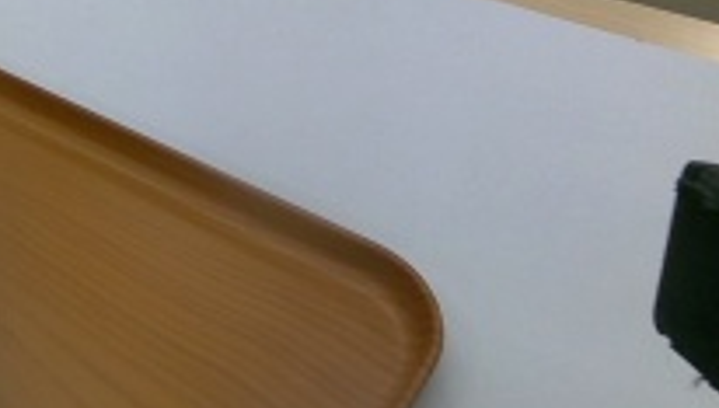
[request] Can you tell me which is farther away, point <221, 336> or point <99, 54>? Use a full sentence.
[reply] Of point <221, 336> and point <99, 54>, the more remote from the camera is point <99, 54>.
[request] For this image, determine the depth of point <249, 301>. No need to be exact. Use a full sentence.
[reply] From the viewpoint of this photo, point <249, 301> is 23 cm away.
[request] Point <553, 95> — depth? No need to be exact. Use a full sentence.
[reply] In camera coordinates, point <553, 95> has a depth of 35 cm.
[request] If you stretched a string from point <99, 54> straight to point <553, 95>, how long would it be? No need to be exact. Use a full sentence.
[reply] The direct distance between point <99, 54> and point <553, 95> works out to 21 cm.
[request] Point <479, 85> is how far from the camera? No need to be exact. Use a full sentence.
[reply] Point <479, 85> sits 35 cm from the camera.
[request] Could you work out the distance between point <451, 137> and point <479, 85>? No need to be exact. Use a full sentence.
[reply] Measured in 3D, the distance from point <451, 137> to point <479, 85> is 5 cm.
